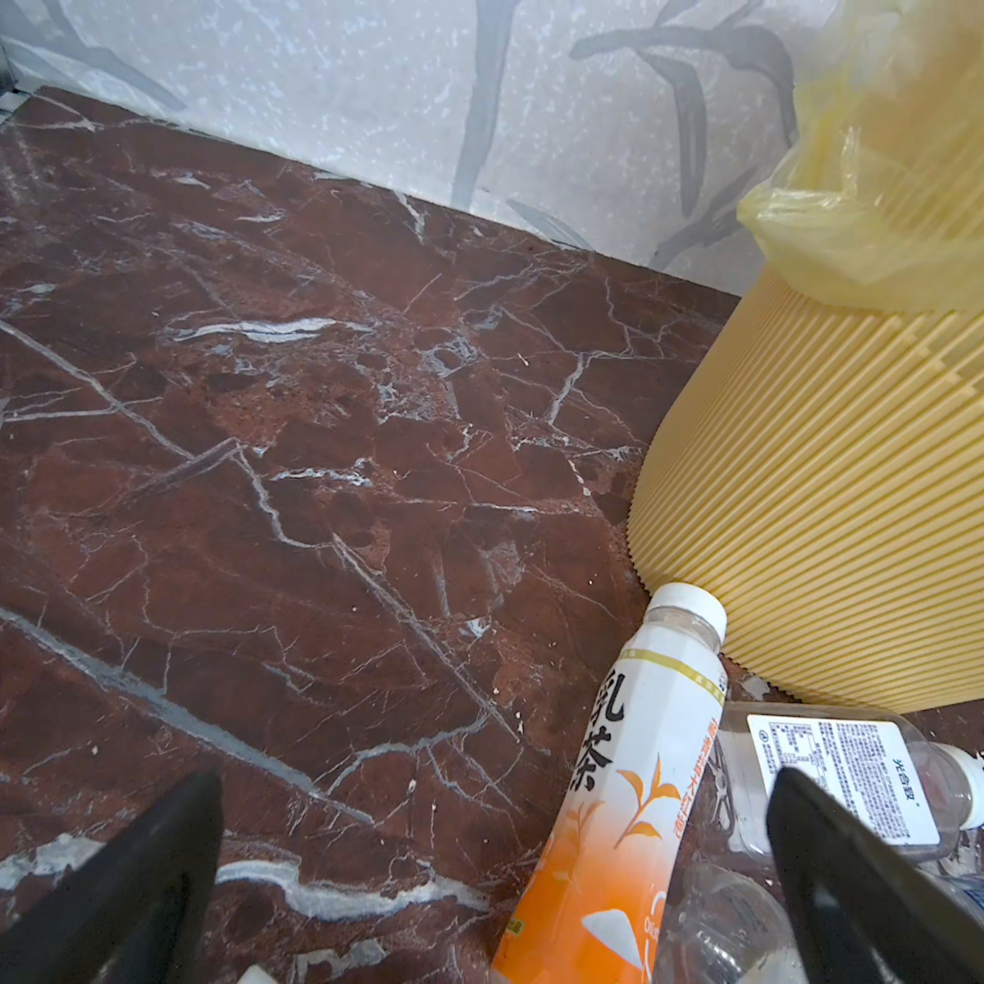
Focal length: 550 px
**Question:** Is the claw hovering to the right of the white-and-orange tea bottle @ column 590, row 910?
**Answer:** No.

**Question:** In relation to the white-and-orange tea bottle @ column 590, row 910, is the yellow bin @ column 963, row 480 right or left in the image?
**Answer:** right

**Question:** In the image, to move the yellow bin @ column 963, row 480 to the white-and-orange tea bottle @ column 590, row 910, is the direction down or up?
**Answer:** down

